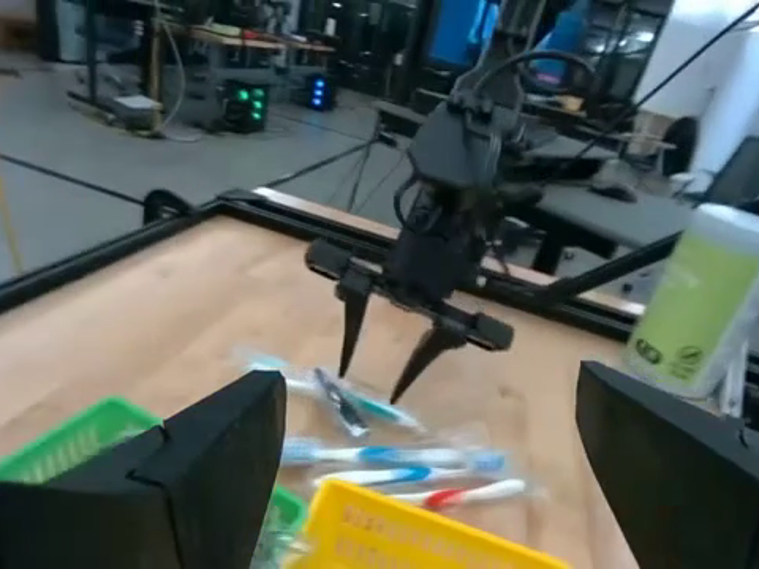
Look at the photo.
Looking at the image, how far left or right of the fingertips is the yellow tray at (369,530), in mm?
From here, 18mm to the left.
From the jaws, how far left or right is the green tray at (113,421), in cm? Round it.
18cm to the left, roughly.
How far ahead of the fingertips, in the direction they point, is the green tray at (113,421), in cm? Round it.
Estimated 17cm.
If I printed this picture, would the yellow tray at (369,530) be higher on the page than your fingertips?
No.
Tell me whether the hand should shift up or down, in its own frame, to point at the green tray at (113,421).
Move down.
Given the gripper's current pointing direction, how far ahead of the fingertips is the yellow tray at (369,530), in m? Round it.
0.14m ahead.
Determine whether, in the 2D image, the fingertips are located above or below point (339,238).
In the 2D image, the fingertips are below point (339,238).
